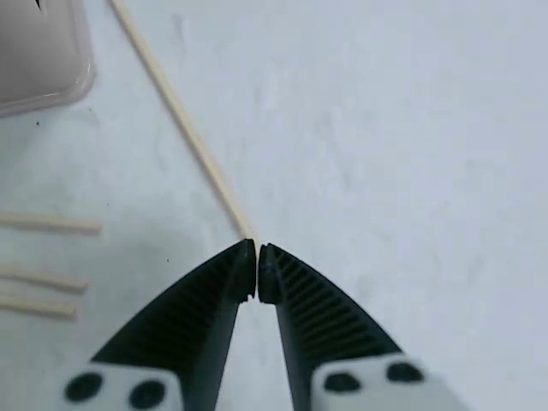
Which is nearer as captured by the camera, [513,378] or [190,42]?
[513,378]

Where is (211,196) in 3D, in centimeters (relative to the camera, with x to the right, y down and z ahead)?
(-3.0, -0.2, 20.5)

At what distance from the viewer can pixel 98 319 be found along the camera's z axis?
0.195m

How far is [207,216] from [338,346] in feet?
0.418

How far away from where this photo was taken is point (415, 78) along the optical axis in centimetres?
21.7

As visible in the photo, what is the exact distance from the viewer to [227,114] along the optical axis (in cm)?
21.3

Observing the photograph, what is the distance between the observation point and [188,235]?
20.2 centimetres

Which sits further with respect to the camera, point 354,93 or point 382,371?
point 354,93

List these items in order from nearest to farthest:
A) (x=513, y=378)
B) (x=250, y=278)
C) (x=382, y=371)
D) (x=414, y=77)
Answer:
1. (x=382, y=371)
2. (x=250, y=278)
3. (x=513, y=378)
4. (x=414, y=77)

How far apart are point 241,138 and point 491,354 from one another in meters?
0.167

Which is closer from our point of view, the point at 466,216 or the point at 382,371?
the point at 382,371

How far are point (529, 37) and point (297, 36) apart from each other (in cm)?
13.3

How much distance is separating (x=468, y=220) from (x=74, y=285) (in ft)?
0.671

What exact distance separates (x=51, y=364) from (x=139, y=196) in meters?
0.092

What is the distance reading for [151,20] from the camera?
222 millimetres

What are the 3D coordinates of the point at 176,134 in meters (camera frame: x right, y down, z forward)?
(-0.050, -0.036, 0.211)

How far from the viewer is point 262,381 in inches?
7.50

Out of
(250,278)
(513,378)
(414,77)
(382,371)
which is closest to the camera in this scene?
(382,371)

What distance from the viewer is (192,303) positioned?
0.102m

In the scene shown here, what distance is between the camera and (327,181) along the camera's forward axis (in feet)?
0.678

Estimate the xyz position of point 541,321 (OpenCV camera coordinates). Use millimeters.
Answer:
(136, 61, 194)

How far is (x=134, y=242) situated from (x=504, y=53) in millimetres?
228

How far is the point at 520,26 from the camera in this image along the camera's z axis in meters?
0.222
